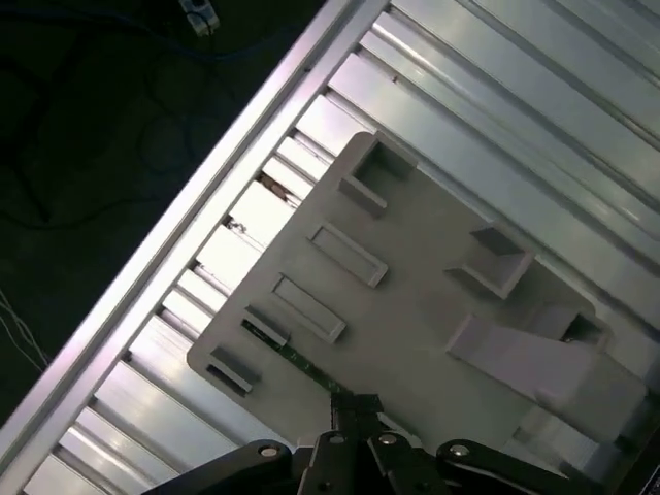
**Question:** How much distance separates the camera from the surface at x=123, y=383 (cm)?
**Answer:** Roughly 28.7 centimetres from the viewpoint.

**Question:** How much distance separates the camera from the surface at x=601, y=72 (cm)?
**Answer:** Roughly 30.5 centimetres from the viewpoint.

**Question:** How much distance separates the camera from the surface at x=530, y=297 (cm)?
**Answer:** Roughly 29.0 centimetres from the viewpoint.

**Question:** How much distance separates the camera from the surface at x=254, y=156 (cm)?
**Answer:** Roughly 29.6 centimetres from the viewpoint.

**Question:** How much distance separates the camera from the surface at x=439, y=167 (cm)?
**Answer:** Roughly 30.0 centimetres from the viewpoint.

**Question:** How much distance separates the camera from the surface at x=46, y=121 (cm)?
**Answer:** Roughly 111.7 centimetres from the viewpoint.

